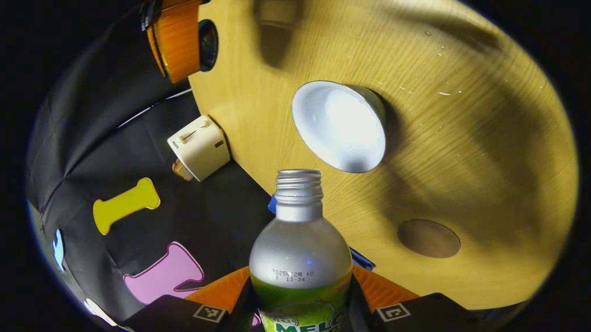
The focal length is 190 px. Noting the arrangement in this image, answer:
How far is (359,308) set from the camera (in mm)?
63

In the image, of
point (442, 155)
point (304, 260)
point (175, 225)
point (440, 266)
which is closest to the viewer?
point (304, 260)

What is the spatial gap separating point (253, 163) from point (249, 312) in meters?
0.48

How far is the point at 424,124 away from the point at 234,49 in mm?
324

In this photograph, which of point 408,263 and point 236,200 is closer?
point 408,263

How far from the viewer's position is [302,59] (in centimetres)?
18.6

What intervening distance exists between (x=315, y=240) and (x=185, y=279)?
0.49 m

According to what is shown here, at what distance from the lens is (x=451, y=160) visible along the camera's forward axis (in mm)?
133

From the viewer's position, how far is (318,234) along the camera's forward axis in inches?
3.38

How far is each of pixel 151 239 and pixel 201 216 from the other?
0.20 metres

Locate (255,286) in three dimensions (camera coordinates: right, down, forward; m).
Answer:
(-0.024, 0.077, 0.082)

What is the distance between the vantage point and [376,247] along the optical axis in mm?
333

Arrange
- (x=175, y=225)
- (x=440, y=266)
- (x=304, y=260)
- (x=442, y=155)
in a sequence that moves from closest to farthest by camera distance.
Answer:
(x=304, y=260), (x=442, y=155), (x=440, y=266), (x=175, y=225)

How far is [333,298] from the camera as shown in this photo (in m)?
0.07

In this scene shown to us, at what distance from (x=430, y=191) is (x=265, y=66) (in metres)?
0.29

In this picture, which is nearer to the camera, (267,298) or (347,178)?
(267,298)

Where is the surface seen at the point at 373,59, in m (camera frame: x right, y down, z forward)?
(0.071, -0.116, 0.134)

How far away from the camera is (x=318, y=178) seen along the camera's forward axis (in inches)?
3.85

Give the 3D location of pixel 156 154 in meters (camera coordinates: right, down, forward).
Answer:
(-0.516, -0.064, 0.545)

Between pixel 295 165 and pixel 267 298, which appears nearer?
pixel 267 298

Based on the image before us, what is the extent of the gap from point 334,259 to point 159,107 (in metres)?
0.87

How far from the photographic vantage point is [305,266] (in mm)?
73

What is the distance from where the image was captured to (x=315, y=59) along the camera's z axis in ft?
0.57
